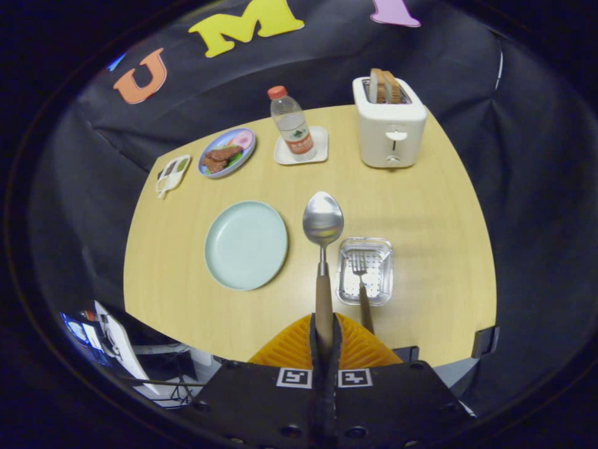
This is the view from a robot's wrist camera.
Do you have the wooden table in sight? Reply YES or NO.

YES

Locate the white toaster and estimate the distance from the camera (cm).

[390, 121], 26.9 cm

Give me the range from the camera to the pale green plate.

About 41.7 cm

